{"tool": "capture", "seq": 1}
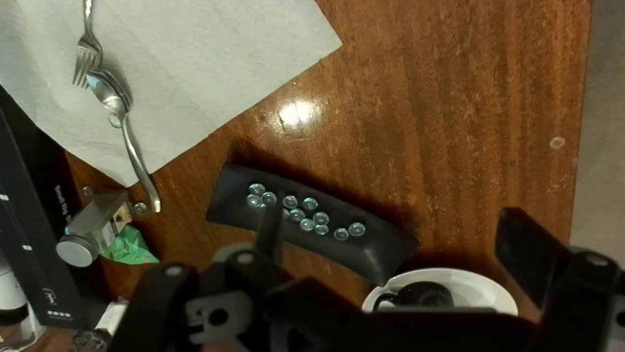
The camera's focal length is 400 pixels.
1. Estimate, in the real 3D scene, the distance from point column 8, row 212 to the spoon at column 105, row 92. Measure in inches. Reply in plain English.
About 8.3 inches apart.
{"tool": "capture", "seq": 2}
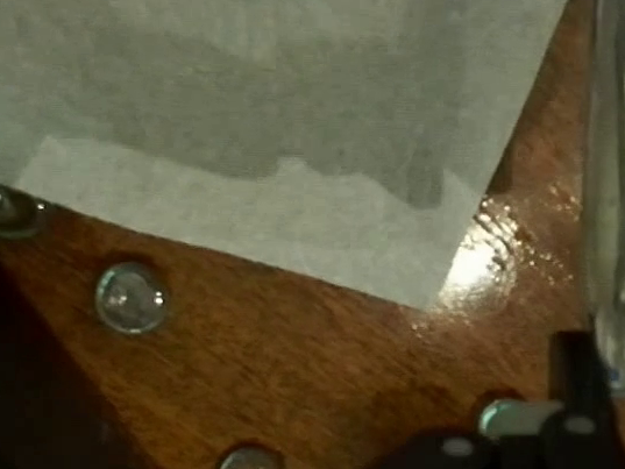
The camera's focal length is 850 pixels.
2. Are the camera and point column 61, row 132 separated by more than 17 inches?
No
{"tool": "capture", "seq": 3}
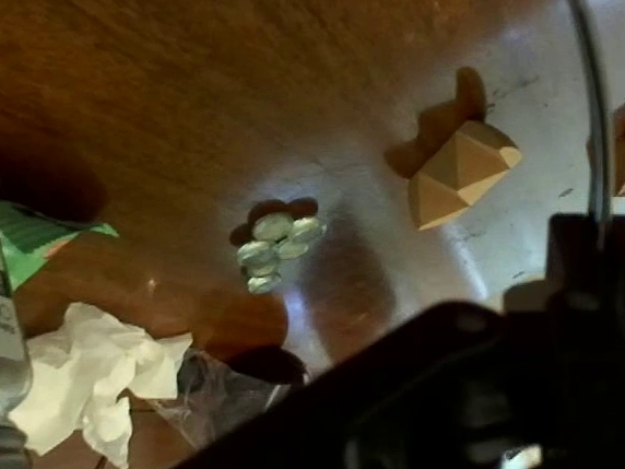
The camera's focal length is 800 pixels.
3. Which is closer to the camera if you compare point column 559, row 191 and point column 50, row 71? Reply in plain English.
It looks like point column 50, row 71 is nearer.
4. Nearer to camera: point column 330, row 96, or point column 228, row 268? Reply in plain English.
Point column 330, row 96 is the nearer one.
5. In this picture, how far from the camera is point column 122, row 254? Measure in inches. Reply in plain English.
Depth: 14.3 inches.
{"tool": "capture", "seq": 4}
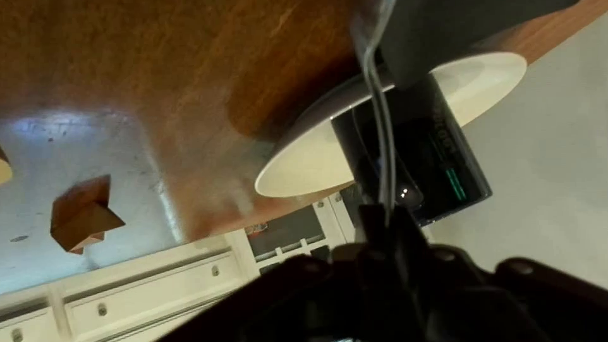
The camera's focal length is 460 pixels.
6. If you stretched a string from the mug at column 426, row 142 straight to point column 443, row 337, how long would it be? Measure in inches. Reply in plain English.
Looks like 8.2 inches.
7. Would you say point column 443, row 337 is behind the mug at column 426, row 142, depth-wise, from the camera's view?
No
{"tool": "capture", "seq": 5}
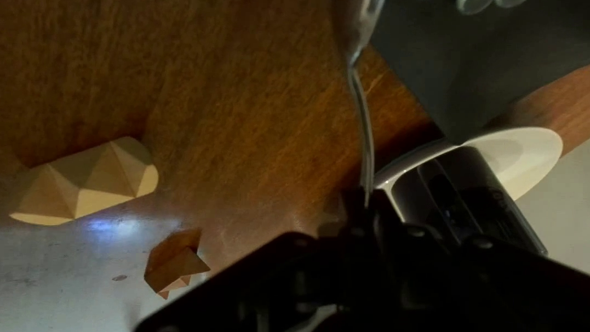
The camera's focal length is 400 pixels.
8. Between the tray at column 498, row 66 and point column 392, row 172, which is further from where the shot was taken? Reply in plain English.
It would be point column 392, row 172.
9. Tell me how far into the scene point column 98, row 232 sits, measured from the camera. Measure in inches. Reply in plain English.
Maybe 10.9 inches.
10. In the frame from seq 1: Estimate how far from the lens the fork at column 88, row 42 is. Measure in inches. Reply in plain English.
The camera is 16.5 inches from the fork at column 88, row 42.
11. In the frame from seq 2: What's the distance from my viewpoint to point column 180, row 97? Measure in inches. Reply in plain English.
8.7 inches or so.
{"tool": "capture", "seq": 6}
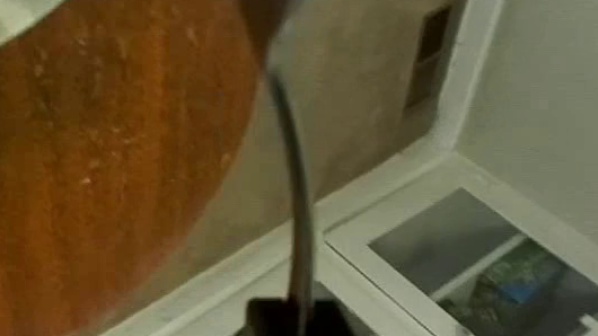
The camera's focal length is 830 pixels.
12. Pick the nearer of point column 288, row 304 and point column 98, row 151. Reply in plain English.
I'd say point column 288, row 304.
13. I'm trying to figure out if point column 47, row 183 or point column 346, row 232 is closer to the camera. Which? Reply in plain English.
Point column 47, row 183 is nearer.
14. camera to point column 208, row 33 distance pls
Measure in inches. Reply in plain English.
Maybe 16.3 inches.
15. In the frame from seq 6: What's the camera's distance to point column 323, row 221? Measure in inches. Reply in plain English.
About 90.0 inches from the camera.
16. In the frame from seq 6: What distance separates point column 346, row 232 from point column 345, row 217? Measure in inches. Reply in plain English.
approx 2.2 inches
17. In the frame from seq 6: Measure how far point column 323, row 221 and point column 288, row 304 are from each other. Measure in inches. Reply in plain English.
They're about 83.7 inches apart.
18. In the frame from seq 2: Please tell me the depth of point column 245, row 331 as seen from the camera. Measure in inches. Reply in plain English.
The depth is 9.5 inches.
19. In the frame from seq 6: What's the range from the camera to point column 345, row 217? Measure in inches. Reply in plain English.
About 90.7 inches from the camera.
